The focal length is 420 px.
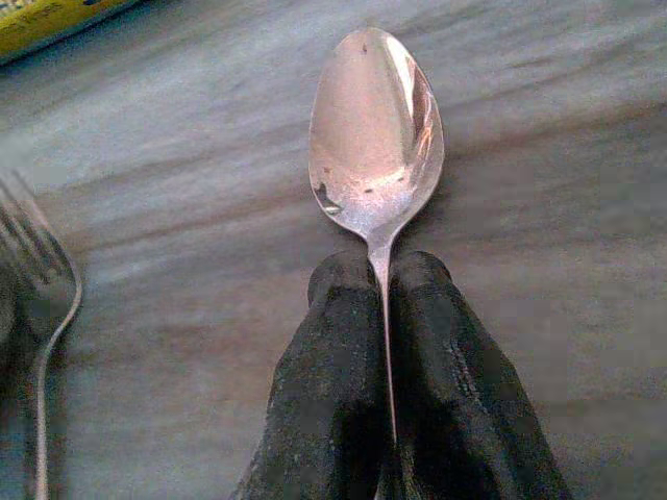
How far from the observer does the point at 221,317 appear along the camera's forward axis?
11.8cm

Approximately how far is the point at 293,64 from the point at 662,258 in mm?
152

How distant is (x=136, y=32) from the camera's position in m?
0.282

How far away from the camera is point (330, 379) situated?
0.194 feet

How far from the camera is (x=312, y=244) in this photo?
0.120m

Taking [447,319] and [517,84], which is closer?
[447,319]

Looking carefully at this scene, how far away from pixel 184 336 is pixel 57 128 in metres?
0.192

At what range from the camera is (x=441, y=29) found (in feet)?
0.507

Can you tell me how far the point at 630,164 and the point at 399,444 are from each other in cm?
8.4

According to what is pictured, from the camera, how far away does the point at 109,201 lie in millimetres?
174

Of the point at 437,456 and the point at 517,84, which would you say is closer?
the point at 437,456

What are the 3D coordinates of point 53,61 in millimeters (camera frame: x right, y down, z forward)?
(-211, -134, 313)

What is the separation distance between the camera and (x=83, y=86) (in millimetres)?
262

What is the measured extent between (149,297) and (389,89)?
0.099 m

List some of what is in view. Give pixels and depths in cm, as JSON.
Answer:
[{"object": "spoon", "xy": [375, 135], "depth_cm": 12.4}]

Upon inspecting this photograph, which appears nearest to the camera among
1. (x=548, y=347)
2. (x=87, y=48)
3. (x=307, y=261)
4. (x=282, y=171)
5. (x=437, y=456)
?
(x=437, y=456)

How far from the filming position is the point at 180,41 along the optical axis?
0.800ft

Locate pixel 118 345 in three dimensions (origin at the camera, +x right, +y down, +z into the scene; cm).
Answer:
(-6.6, 3.2, 12.7)
